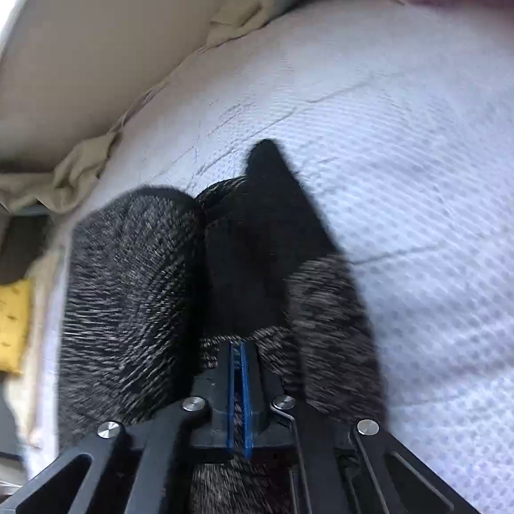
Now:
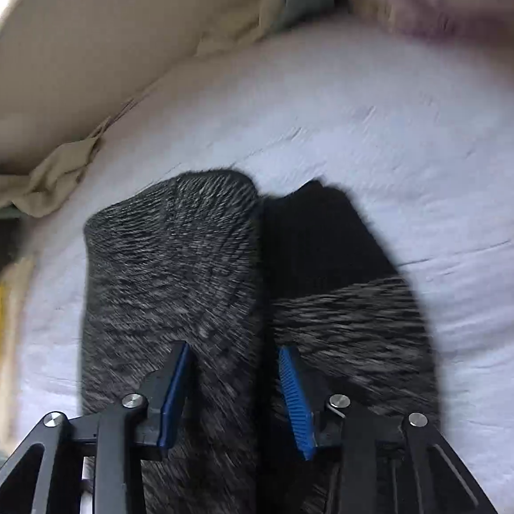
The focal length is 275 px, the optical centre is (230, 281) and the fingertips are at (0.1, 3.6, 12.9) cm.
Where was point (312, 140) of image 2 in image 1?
[311, 116]
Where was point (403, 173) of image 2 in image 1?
[408, 143]
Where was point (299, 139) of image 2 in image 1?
[297, 116]
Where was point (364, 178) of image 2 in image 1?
[364, 151]
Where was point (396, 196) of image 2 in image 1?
[400, 170]
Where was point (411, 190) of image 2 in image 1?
[417, 162]
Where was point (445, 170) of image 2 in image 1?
[459, 138]
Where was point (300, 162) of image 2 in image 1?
[296, 140]
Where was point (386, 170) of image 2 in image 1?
[388, 142]
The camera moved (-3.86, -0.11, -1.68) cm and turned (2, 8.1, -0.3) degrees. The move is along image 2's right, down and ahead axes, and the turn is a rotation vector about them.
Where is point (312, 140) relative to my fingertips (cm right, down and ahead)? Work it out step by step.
Match in image 1: (311, 116)
Lens distortion: significant, but it mostly cancels in the depth
Without the rotation = (311, 116) rotated by (-2, -8.1, 0.3) degrees = (270, 134)
Disparity in x = 270 - 312 = -42 px
Pixels from centre = 270 - 230 = 40 px
Depth = (focal length * move right - pixels from centre * move ahead) / disparity = (275 * (-3.86) - 40 * (-1.68)) / (-42) = (-1061.5 - (-67.2)) / (-42) = -994.3 / (-42) = 23.7 cm
Right of the camera ~ 8.1 cm
Down from the camera ~ -13.9 cm
From the fingertips = (right, down, depth) - fingertips = (8.1, -13.9, 23.7) - (0.1, 3.6, 12.9) = (8.0, -17.5, 10.8) cm
Between the fingers? no
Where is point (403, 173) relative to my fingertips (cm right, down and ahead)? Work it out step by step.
Match in image 1: (408, 143)
Lens distortion: significant, but it mostly cancels in the depth
Without the rotation = (408, 143) rotated by (-2, -8.1, 0.3) degrees = (356, 165)
Disparity in x = 356 - 403 = -47 px
Pixels from centre = 356 - 230 = 126 px
Depth = (focal length * move right - pixels from centre * move ahead) / disparity = (275 * (-3.86) - 126 * (-1.68)) / (-47) = (-1061.5 - (-211.68)) / (-47) = -849.82 / (-47) = 18.1 cm
Right of the camera ~ 14.3 cm
Down from the camera ~ -8.9 cm
From the fingertips = (right, down, depth) - fingertips = (14.3, -8.9, 18.1) - (0.1, 3.6, 12.9) = (14.2, -12.5, 5.2) cm
Between the fingers? no
